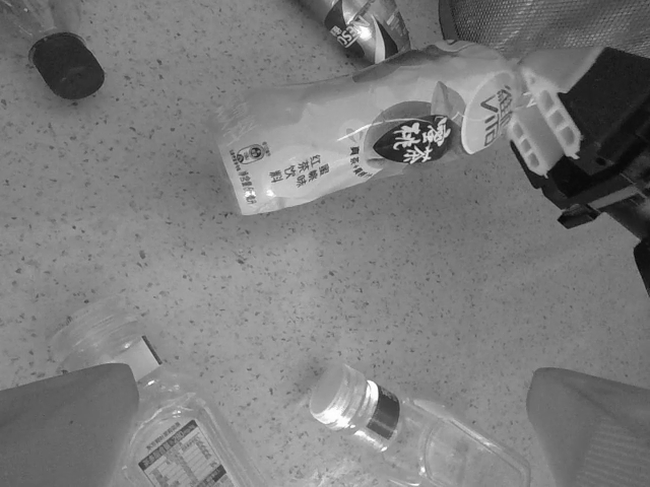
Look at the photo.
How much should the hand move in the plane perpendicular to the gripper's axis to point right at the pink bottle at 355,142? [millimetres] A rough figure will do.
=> 12 mm right, then 26 mm up
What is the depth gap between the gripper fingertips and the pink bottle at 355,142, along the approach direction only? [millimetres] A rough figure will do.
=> approximately 138 mm
